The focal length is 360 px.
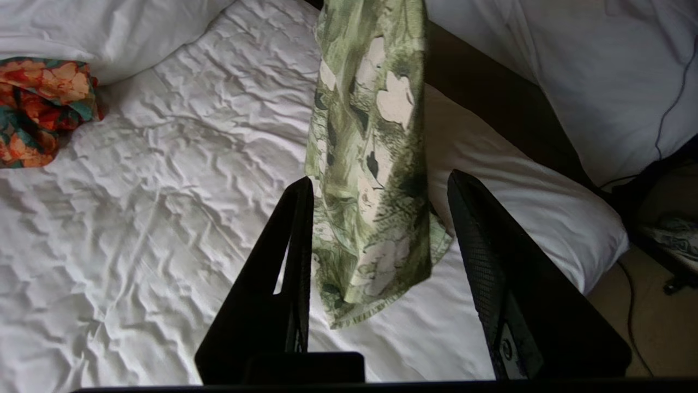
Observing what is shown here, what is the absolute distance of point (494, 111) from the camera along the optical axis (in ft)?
4.647

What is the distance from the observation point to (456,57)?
1428mm

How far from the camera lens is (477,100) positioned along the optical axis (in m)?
1.461

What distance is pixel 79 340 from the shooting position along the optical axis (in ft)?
1.807

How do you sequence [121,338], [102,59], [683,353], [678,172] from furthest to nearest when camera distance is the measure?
[678,172], [683,353], [102,59], [121,338]

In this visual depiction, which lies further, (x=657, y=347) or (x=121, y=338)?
(x=657, y=347)

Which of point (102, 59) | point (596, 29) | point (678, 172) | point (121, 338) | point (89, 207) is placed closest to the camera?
point (121, 338)

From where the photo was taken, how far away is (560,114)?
1.130 meters

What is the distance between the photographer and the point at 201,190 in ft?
2.263

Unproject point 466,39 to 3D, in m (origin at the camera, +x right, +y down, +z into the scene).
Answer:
(0.457, -0.626, 1.327)

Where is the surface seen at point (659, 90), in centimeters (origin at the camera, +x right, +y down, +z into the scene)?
(83.7, -30.2, 92.4)

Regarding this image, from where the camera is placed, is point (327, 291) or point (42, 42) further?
point (42, 42)

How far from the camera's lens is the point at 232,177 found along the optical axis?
704 millimetres

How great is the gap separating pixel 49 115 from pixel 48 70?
9.9cm

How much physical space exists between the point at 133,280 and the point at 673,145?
140.7cm

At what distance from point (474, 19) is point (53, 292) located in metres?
1.407

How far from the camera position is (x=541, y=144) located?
4.227 feet

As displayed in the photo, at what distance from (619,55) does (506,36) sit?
350 mm

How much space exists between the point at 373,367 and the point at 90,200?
60.9cm

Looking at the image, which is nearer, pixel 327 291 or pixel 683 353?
pixel 327 291

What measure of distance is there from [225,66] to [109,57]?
0.801ft

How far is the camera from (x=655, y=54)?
89.6 cm

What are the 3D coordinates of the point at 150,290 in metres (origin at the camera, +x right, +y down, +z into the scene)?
(-0.331, 0.146, 0.592)
